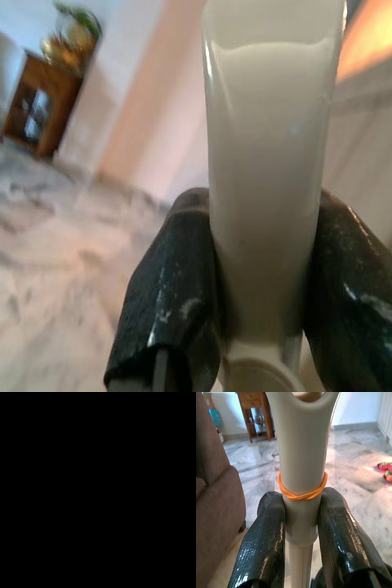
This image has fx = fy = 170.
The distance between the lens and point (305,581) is one hundred forty-two millimetres.
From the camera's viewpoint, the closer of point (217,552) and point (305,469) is point (305,469).
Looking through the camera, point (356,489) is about one thousand three hundred one millimetres away.
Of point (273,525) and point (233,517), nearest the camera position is point (273,525).
